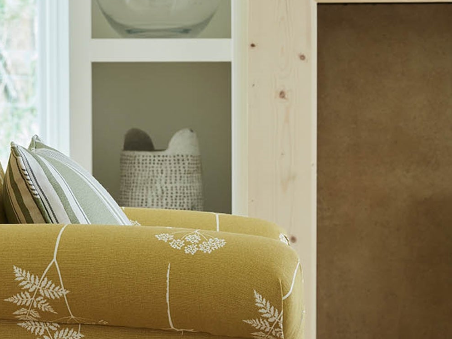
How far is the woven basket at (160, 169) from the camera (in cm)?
289.8
